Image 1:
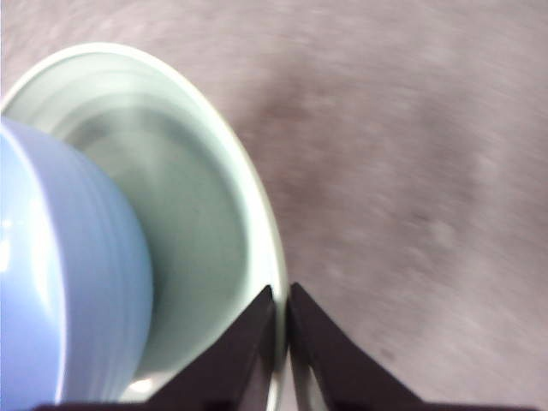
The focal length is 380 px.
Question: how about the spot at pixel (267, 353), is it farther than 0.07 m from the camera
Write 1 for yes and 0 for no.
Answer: 1

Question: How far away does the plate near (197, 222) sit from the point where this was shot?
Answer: Around 0.151 m.

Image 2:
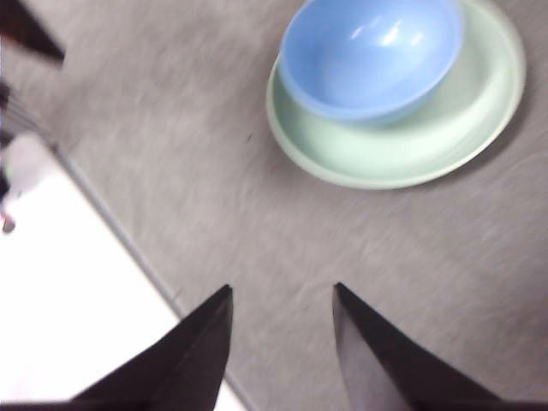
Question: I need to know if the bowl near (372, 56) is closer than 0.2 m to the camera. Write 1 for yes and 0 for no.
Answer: 0

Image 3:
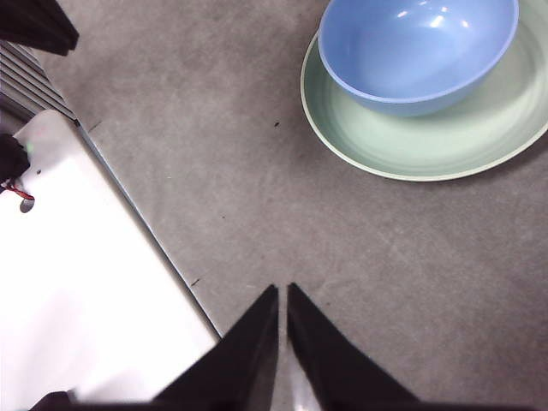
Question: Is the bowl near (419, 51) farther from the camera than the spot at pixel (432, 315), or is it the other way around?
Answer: The bowl near (419, 51).

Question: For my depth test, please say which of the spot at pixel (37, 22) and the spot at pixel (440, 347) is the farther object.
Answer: The spot at pixel (440, 347).

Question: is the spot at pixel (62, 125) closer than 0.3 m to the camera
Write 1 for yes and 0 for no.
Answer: 0

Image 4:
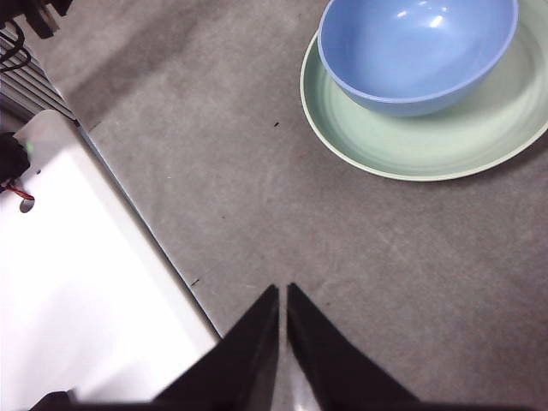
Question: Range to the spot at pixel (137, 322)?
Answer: Around 0.332 m.

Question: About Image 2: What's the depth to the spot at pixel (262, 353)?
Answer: Around 0.299 m.

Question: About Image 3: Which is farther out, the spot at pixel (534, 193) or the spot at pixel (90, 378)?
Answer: The spot at pixel (90, 378).

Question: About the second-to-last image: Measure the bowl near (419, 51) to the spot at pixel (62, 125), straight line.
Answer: Around 0.388 m.

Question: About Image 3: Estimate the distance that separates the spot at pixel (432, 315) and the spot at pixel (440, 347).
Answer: Around 0.020 m.

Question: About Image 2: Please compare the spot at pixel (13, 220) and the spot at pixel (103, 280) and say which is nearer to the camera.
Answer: The spot at pixel (103, 280).

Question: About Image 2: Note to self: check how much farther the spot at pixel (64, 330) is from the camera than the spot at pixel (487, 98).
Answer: Around 0.057 m.

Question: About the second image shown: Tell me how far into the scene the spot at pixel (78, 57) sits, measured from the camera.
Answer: Around 0.486 m.

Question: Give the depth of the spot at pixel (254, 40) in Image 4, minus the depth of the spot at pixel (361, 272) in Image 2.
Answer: 0.104 m.

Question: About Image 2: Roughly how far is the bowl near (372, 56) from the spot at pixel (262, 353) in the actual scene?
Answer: Around 0.272 m.

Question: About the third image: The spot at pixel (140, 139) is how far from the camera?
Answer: Around 0.402 m.

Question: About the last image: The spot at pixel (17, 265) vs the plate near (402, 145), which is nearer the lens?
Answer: The plate near (402, 145).

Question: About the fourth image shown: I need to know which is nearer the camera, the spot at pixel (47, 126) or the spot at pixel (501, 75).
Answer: The spot at pixel (501, 75).

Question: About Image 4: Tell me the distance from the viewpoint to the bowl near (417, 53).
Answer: Around 0.319 m.

